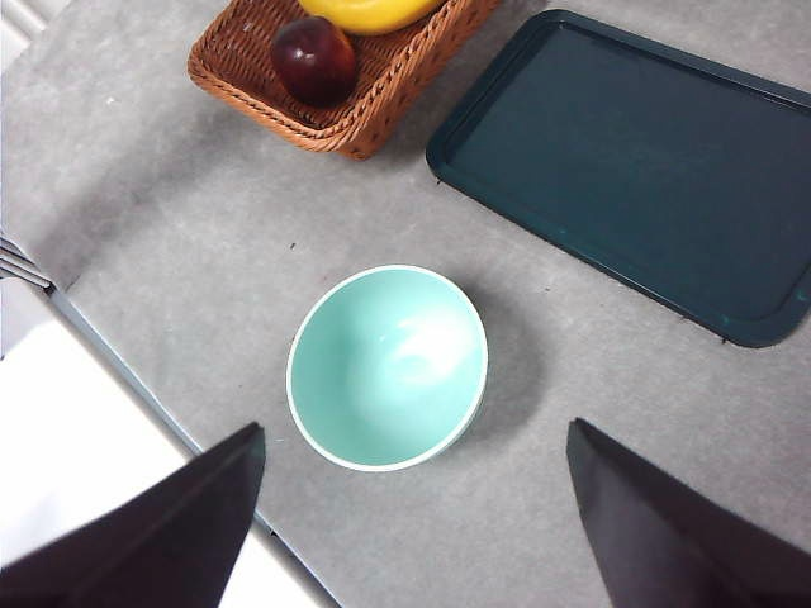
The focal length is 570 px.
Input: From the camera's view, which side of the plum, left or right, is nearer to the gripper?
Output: right
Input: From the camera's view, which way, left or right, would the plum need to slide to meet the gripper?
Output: right
